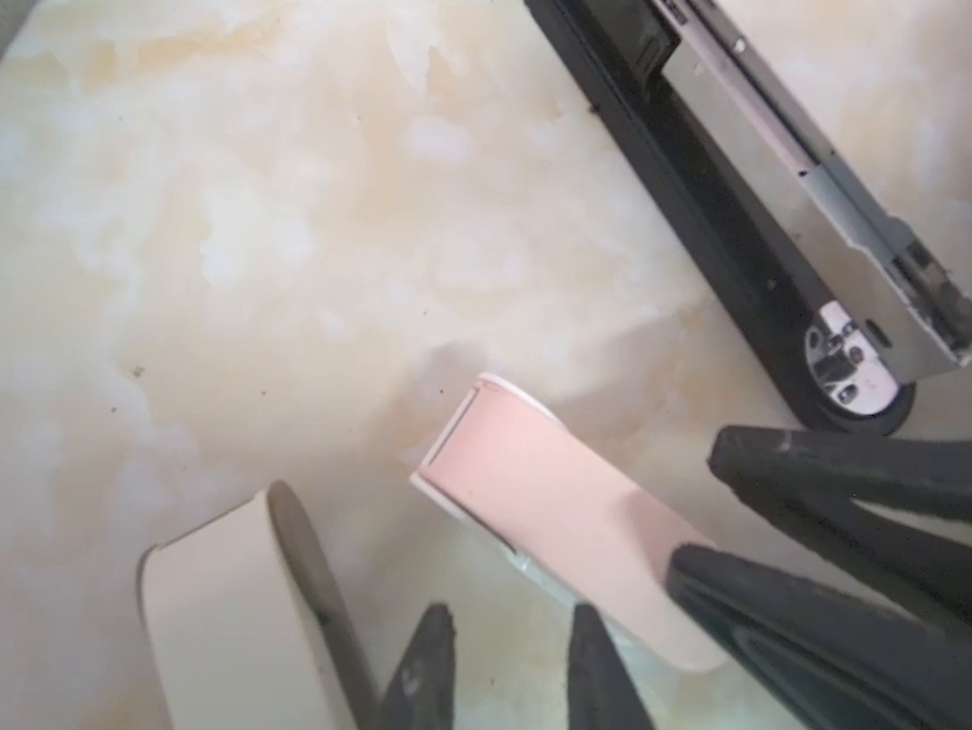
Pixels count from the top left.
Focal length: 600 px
The white case seen at <236, 644> is on the left or the right of the end effector?
1. right
2. left
Answer:
2
How far is the white case seen at <236, 644> from where the picture was taken?
1. 3.9 inches
2. 7.2 inches
Answer:
1
